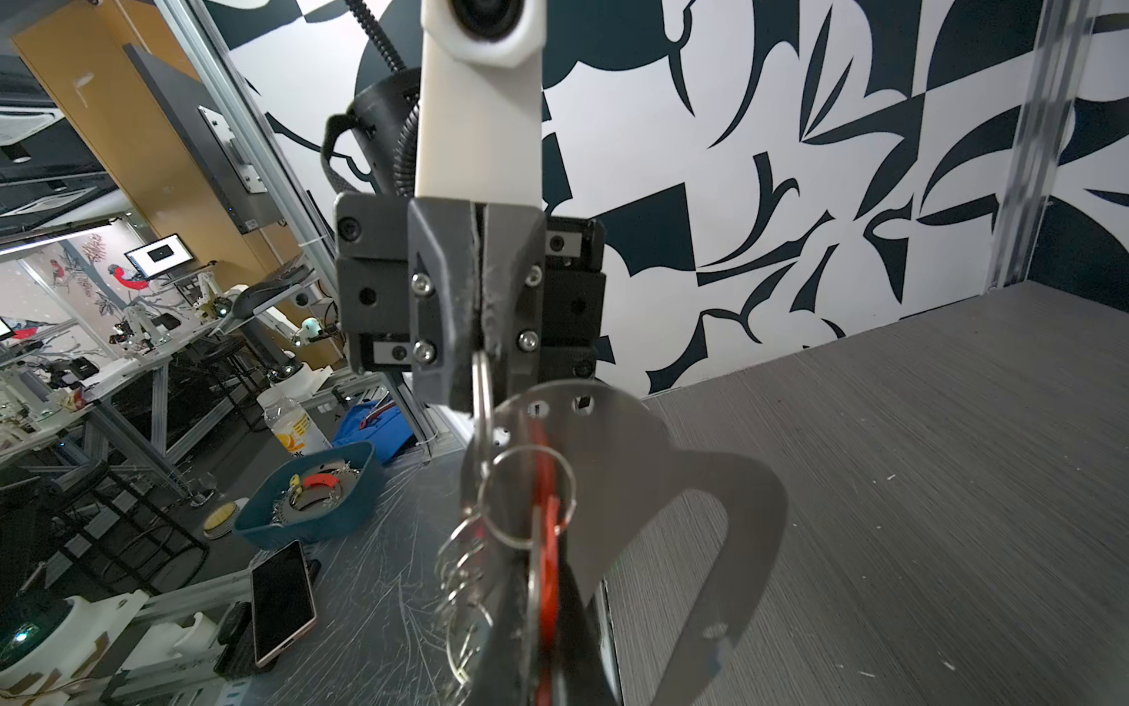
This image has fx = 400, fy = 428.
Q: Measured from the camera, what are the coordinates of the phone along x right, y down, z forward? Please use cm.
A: (-34.0, 32.6, 53.2)
